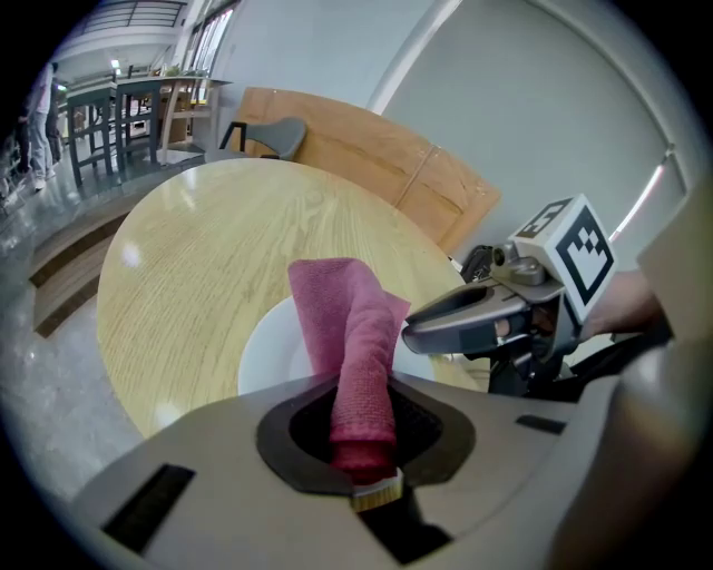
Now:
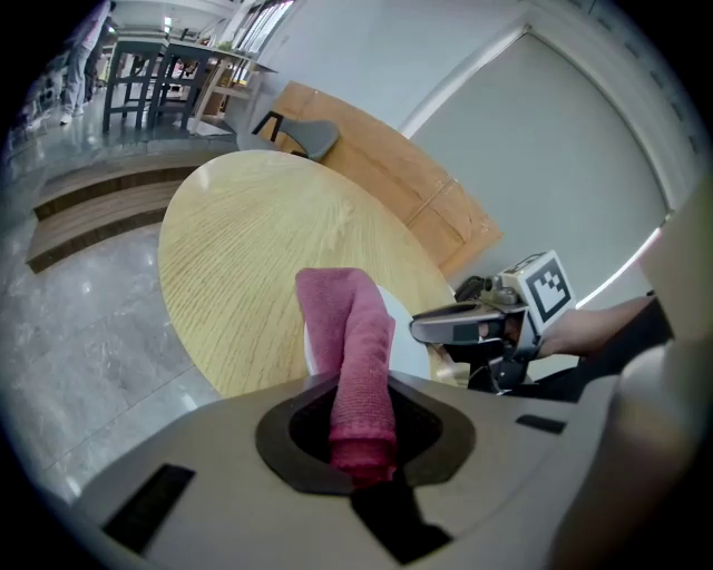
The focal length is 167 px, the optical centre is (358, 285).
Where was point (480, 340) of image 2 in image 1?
[499, 341]
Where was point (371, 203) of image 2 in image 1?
[347, 189]
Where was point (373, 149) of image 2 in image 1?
[345, 134]
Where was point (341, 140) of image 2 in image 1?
[310, 133]
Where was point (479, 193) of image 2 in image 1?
[467, 156]
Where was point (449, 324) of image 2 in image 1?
[454, 330]
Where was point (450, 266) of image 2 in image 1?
[451, 240]
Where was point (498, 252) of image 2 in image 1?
[500, 215]
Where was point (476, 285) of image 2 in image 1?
[483, 255]
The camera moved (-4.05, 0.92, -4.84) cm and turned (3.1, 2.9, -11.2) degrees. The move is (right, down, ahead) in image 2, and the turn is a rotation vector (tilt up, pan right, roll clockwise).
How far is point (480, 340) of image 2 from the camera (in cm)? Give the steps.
In image 1: (499, 341)
Lens distortion: too large to triangulate
Depth ~ 15.1 cm
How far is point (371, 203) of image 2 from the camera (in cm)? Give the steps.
In image 1: (347, 189)
Lens distortion: too large to triangulate
Depth ~ 45.8 cm
